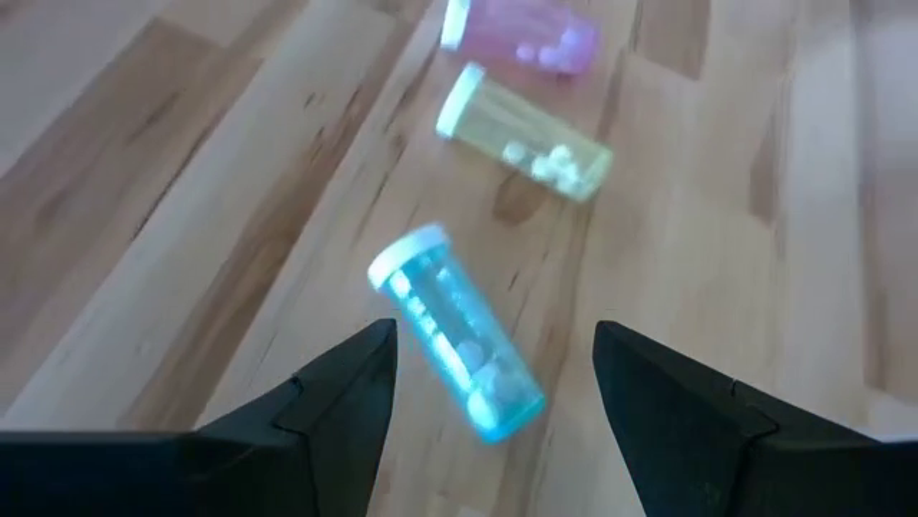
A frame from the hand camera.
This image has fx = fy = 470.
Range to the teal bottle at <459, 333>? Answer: 140 millimetres.
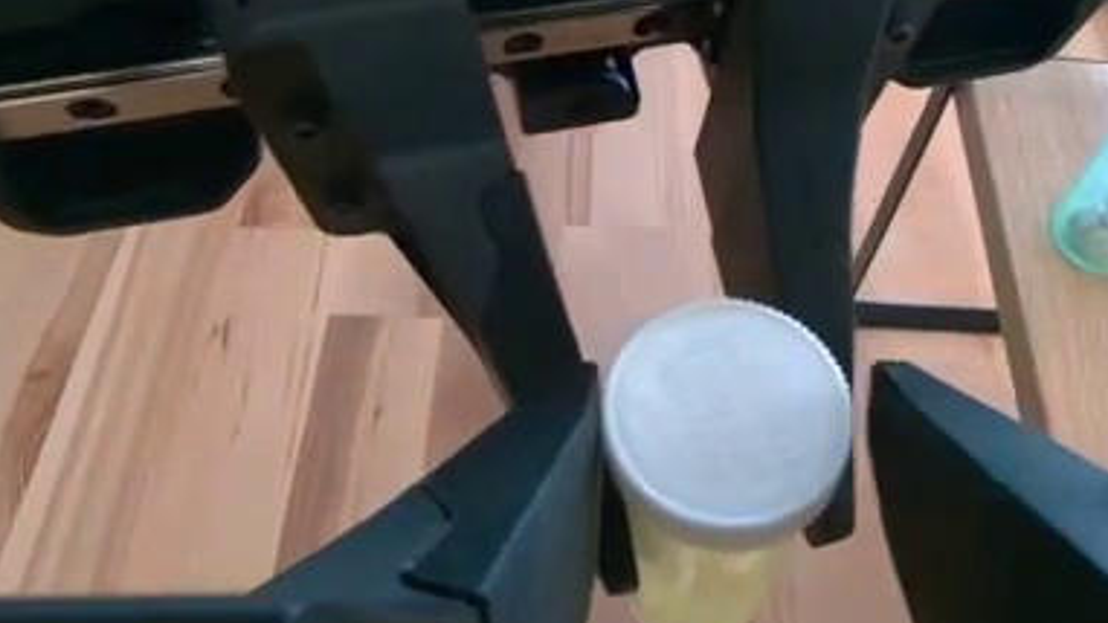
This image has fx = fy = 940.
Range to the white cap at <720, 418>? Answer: 98 millimetres.
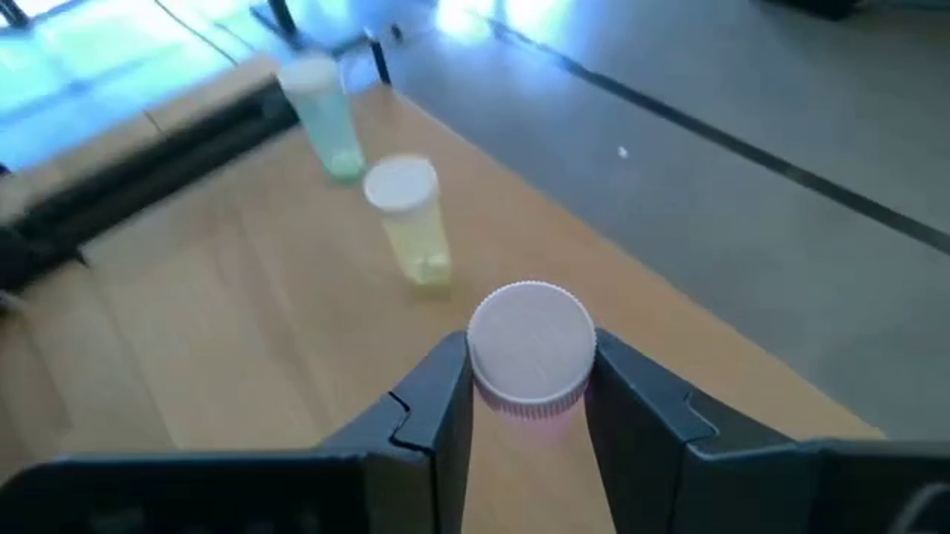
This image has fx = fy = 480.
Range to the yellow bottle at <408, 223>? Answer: 179 millimetres.
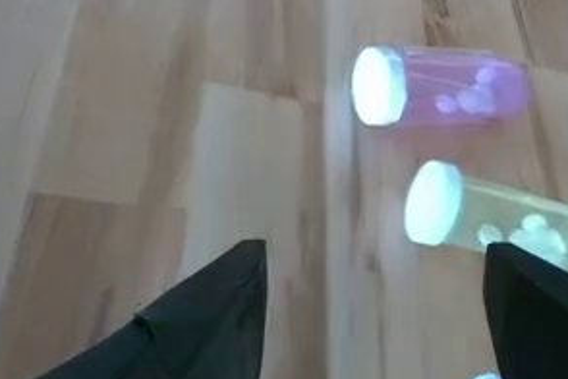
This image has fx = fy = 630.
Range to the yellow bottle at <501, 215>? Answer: 201 millimetres.
